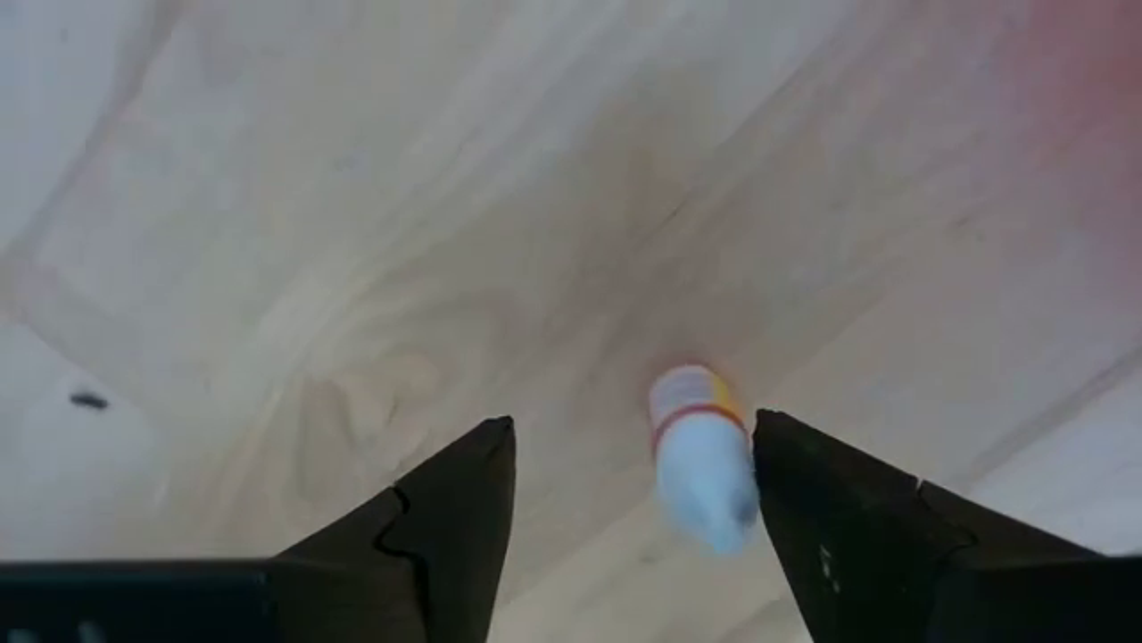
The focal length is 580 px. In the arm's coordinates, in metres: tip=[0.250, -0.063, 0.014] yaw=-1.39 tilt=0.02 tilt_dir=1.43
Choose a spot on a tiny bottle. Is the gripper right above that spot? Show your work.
Tiny bottle: at (700, 438)
Going straight down, the gripper lands at: (623, 384)
Gap right in the image ~ 0.012 m
Gap up in the image ~ 0.003 m
Image right, in the arm's axes = (cos(yaw), sin(yaw)) = (cos(-1.39), sin(-1.39)) = (0.180, -0.984)
Image up, in the arm's axes = (-sin(yaw), cos(yaw)) = (0.984, 0.180)
Move = gap right * image right + gap up * image up = 0.012 * (0.180, -0.984) + 0.003 * (0.984, 0.180) = (0.005, -0.011) m
New position = tip + move = (0.250, -0.063) + (0.005, -0.011) = (0.255, -0.074) m
Distance to move = sqrt(0.005**2 + (-0.011)**2) = 0.012 m
Lined up (within 0.02 m)? 0.012 < 0.02, so yes
